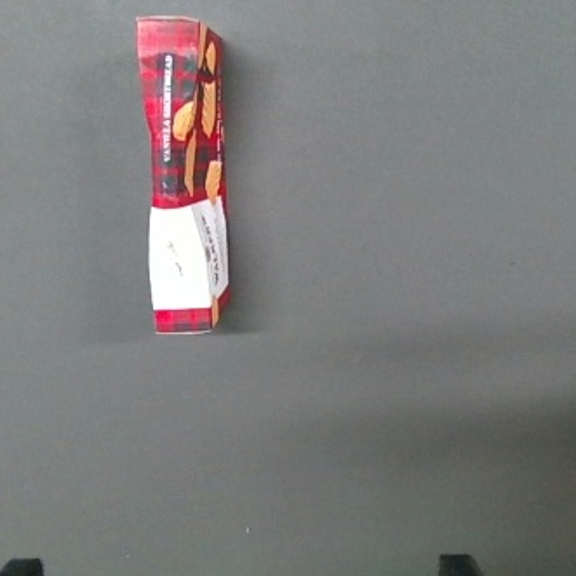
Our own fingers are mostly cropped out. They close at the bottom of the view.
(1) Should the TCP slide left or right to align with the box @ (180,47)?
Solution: left
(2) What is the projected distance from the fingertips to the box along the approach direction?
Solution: about 30.0 centimeters
